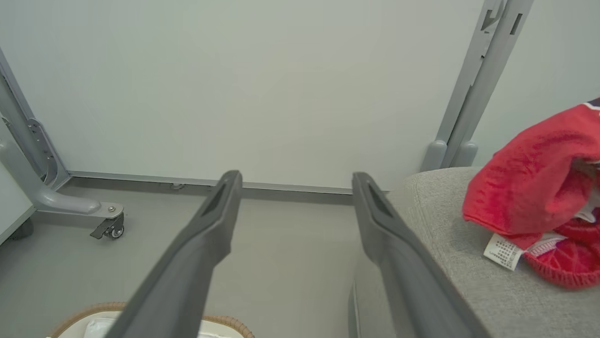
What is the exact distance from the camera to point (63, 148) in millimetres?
681

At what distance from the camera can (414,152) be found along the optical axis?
0.656 m

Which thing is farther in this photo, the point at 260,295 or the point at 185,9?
the point at 260,295

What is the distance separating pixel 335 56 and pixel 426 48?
17.1 cm

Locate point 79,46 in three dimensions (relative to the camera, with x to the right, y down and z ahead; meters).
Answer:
(-0.453, -0.252, 0.524)

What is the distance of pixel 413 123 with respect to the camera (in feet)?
2.012

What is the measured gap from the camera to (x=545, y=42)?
50.3 centimetres

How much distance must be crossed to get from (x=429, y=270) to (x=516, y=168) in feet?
0.711

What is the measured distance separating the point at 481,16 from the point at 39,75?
2.982ft

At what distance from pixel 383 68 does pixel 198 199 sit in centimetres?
58.6

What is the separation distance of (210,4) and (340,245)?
0.582 meters

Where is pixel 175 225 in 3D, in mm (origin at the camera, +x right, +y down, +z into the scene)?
(-320, 145, 704)

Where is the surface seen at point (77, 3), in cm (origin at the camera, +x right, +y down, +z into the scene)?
(-42.1, -31.3, 47.6)

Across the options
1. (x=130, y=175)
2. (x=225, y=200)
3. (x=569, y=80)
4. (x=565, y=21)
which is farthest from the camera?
(x=130, y=175)

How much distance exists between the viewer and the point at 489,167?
24.7 cm

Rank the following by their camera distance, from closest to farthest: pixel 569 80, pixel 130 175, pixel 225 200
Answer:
pixel 225 200
pixel 569 80
pixel 130 175

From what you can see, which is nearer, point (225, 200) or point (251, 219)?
point (225, 200)

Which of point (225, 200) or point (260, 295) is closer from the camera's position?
point (225, 200)

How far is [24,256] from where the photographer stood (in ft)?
1.991

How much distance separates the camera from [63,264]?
59.9 cm

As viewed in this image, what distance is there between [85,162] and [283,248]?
0.576m

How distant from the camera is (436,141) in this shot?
0.631 meters

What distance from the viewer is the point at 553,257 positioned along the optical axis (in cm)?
24.0
